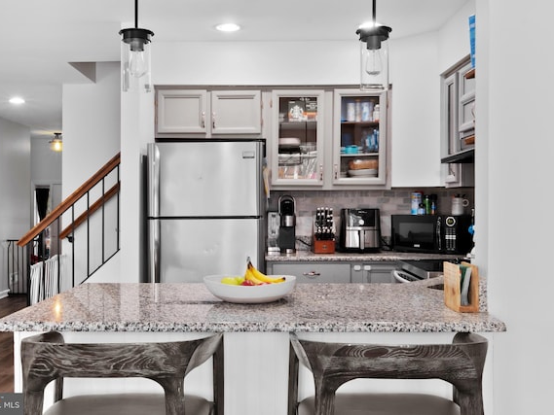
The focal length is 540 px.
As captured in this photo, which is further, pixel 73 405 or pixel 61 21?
pixel 61 21

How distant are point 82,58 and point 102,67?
62 cm

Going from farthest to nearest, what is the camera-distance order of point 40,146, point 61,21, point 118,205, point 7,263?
point 40,146
point 7,263
point 118,205
point 61,21

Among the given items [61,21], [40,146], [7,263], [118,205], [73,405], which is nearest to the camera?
[73,405]

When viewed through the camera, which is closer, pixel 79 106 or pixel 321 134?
pixel 321 134

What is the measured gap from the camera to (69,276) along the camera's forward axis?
483 cm

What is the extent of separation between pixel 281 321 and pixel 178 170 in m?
2.22

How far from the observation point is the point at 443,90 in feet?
12.6

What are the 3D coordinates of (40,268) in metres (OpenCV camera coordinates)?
(-1.73, 0.45, 3.88)

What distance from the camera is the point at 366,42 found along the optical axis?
192 cm

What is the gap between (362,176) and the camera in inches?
159

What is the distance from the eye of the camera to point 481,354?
1330 millimetres

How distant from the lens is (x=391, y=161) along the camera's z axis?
396 centimetres

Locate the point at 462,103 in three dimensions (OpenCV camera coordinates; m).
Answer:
(1.18, -0.66, 3.41)

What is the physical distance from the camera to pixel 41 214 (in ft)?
28.8

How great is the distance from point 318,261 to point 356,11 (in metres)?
1.68

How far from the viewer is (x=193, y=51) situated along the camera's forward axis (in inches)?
154

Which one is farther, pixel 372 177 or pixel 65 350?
pixel 372 177

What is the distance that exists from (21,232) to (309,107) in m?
5.50

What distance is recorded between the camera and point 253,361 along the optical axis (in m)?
1.73

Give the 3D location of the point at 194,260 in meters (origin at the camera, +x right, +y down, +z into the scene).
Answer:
(-0.56, 0.36, 3.61)

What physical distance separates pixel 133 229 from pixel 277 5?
68.5 inches

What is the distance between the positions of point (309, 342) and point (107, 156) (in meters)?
4.02
